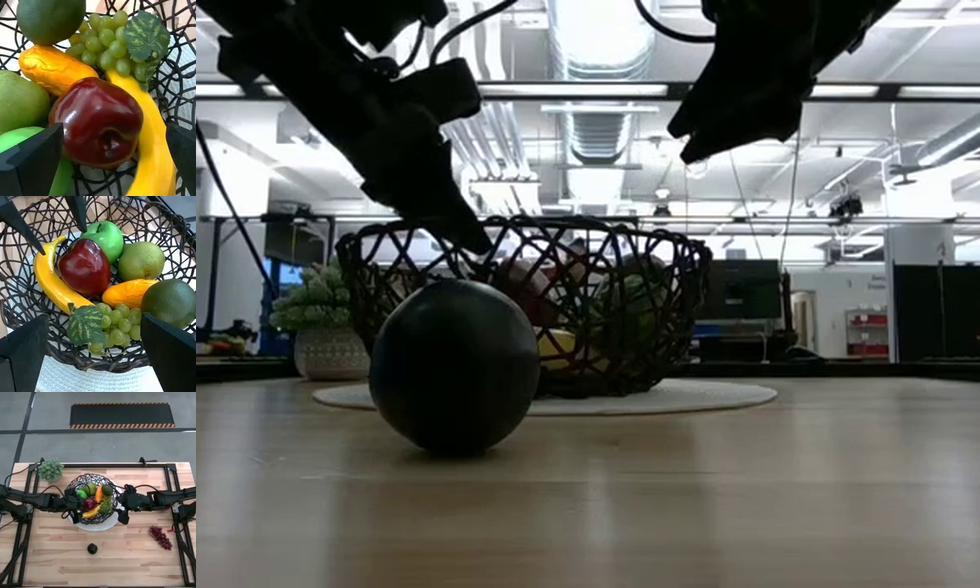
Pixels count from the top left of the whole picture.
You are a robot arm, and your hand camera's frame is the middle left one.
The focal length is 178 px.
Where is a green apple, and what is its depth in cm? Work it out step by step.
Position in the image: (106, 233)
Edges: (89, 224), (121, 252)
Apparent size = √((121 − 89)² + (252 − 224)²) = 43 px
Actual size ≈ 7.6 cm
Depth = focal length × actual size ÷ apparent size = 178 × 7.6 ÷ 43 = 31.5 cm
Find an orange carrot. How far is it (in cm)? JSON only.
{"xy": [129, 294], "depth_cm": 26.3}
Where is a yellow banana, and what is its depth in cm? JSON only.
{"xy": [51, 284], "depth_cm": 27.9}
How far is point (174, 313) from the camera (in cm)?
20.2
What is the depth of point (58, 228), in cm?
38.7
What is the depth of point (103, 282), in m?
0.267
